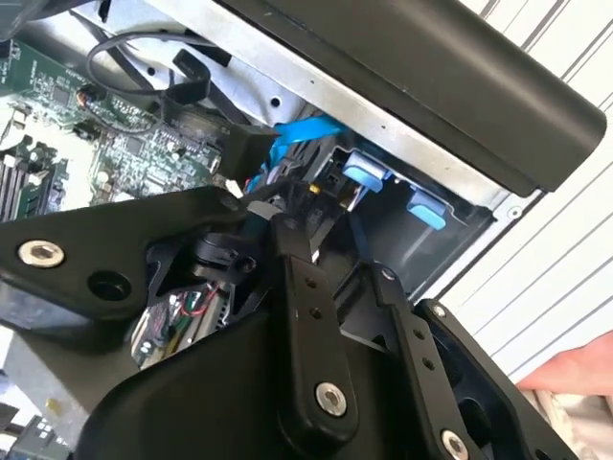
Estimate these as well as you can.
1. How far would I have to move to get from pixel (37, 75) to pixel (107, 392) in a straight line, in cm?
Around 30.3 centimeters
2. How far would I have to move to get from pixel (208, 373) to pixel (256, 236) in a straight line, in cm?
Around 5.1 centimeters
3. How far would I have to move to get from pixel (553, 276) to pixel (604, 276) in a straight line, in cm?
Around 4.7 centimeters
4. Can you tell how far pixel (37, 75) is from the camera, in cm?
Around 27.6 centimeters
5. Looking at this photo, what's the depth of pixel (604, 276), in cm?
Around 34.8 centimeters
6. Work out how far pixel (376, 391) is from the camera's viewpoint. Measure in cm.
Around 8.1 centimeters
